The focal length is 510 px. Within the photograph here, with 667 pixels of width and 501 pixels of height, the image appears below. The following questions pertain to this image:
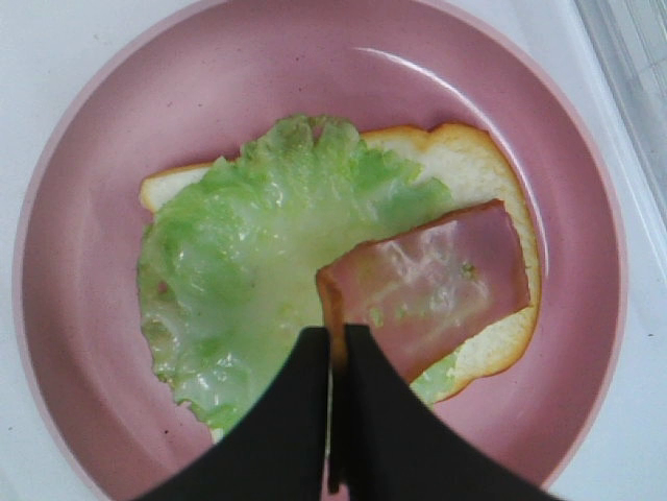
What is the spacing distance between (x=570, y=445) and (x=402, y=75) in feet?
0.487

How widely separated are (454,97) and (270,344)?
11.4cm

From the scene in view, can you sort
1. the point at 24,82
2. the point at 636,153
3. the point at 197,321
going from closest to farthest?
1. the point at 197,321
2. the point at 24,82
3. the point at 636,153

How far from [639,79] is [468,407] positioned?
0.495 ft

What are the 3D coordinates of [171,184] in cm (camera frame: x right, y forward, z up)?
(-5.5, 17.6, 1.5)

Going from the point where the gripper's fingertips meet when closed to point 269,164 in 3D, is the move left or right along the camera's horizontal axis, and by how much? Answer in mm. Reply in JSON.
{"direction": "left", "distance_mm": 21}

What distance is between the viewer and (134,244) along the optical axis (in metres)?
0.193

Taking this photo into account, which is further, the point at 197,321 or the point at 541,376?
the point at 541,376

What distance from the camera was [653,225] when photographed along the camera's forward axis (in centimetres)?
21.9

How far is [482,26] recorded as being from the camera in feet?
0.577

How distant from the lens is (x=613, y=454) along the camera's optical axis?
0.730ft

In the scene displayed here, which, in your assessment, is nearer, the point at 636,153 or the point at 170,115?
the point at 170,115

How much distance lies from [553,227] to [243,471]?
168 millimetres

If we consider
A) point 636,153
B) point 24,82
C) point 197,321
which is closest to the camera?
point 197,321

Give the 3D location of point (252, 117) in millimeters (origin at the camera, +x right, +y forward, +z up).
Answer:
(-30, 198, 42)

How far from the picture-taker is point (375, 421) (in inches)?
3.09

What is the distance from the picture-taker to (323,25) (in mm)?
186

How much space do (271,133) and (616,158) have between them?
5.74 inches

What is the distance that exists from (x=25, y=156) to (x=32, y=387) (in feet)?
0.279

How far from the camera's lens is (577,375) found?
7.62 inches

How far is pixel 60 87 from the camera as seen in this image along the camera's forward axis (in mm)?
195

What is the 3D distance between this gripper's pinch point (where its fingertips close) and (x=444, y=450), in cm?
5.3

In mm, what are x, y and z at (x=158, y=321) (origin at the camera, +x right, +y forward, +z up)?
(-58, 174, -32)

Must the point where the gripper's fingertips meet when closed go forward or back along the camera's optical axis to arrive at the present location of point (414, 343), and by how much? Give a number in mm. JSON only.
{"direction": "forward", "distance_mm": 46}

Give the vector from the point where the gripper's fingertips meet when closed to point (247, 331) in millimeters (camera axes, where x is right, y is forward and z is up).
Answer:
(-28, 53, -3)

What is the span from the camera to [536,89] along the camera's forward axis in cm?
18.1

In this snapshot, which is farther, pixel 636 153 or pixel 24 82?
pixel 636 153
